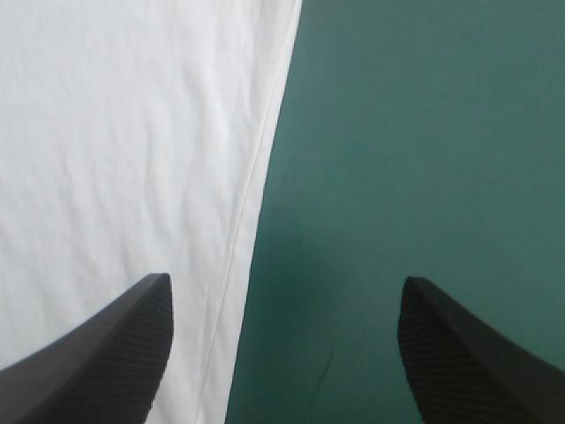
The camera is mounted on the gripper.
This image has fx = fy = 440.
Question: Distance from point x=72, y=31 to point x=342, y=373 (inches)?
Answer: 10.2in

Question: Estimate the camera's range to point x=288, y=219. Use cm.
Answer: 26.6cm

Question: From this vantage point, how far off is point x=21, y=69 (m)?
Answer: 0.261m

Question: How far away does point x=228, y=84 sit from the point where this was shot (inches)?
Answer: 10.4in

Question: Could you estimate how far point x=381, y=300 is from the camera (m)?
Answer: 0.263m

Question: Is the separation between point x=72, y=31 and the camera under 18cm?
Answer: no

